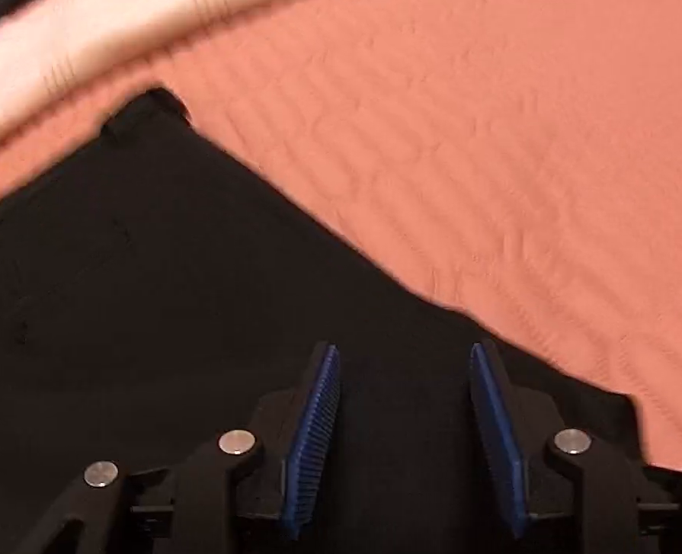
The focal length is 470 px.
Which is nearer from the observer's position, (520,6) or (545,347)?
(545,347)

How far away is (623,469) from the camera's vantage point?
62 millimetres

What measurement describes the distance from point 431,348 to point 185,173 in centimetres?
13.4

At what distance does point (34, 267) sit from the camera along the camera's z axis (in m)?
0.191

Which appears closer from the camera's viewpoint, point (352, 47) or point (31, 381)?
point (31, 381)

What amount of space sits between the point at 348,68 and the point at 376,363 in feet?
0.609

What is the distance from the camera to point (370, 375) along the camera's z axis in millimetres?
146

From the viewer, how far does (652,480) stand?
61mm

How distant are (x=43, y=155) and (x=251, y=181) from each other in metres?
0.172

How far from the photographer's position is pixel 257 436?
0.080 metres

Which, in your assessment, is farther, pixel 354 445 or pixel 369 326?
pixel 369 326

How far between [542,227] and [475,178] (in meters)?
0.038

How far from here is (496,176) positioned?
0.197 m

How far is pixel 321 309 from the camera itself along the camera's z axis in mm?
162

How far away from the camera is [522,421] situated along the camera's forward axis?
83 mm

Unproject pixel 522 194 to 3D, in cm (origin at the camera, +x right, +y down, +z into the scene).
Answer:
(7.8, -3.5, 18.9)

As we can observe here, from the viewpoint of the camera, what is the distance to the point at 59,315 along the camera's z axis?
175 mm

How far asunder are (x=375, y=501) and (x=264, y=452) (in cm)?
5.5

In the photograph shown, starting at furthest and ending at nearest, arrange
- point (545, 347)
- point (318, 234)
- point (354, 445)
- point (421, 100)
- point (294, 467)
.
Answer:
1. point (421, 100)
2. point (318, 234)
3. point (545, 347)
4. point (354, 445)
5. point (294, 467)

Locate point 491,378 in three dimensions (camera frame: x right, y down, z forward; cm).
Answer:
(3.3, 2.3, 10.0)

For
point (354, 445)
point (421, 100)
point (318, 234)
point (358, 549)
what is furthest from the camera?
point (421, 100)

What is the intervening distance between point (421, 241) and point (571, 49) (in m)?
0.186

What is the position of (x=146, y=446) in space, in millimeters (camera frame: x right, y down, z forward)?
(-67, 58, 143)
